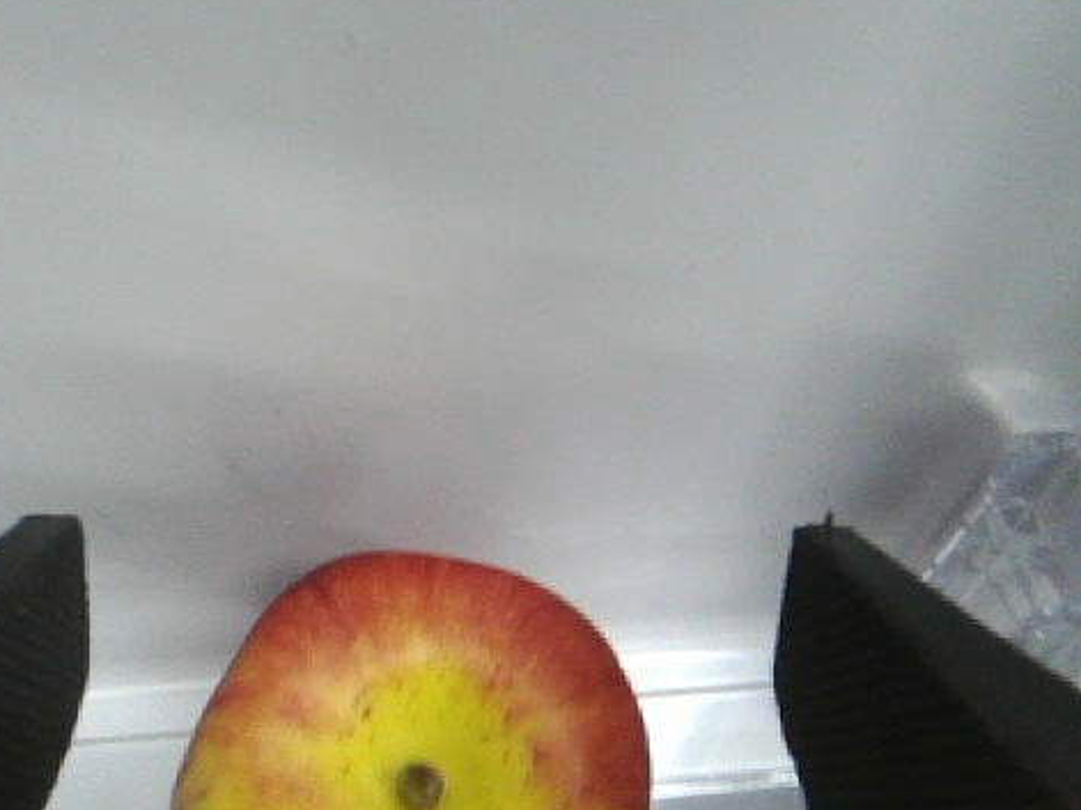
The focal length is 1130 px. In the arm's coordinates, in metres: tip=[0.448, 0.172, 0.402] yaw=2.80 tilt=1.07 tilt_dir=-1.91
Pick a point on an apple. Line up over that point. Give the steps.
Apple: pixel (423, 728)
Where the gripper would land: (430, 792)
Offset right in the image ~ -0.001 m
Offset up in the image ~ 0.009 m
Image right, in the arm's axes = (cos(yaw), sin(yaw)) = (cos(2.80), sin(2.80)) = (-0.942, 0.335)
Image up, in the arm's axes = (-sin(yaw), cos(yaw)) = (-0.335, -0.942)
Move = offset right * image right + offset up * image up = -0.001 * (-0.942, 0.335) + 0.009 * (-0.335, -0.942) = (-0.002, -0.009) m
Goal = tip + move = (0.448, 0.172) + (-0.002, -0.009) = (0.446, 0.163) m
Length of the move = sqrt((-0.002)**2 + (-0.009)**2) = 0.009 m
Lined up to begin with (within 0.02 m)? 0.009 < 0.02, so yes
